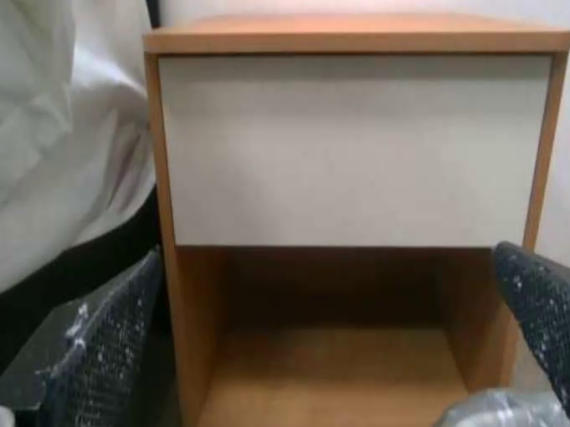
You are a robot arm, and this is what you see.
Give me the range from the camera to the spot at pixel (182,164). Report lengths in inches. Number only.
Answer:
16.8
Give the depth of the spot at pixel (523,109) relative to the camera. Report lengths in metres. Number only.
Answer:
0.388
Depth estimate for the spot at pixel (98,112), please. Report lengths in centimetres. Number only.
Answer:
42.5
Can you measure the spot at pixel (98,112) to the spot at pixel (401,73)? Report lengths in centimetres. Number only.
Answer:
30.7
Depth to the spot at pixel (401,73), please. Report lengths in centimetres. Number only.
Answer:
38.6
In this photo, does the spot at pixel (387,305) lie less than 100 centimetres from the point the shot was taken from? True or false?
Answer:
true
